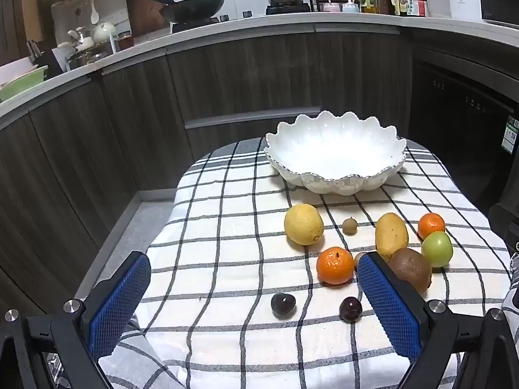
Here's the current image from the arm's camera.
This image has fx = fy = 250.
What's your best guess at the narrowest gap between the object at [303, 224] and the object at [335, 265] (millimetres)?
32

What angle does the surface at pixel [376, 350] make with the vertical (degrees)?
90

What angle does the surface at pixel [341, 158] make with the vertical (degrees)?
88

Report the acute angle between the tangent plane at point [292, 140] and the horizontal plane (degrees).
48

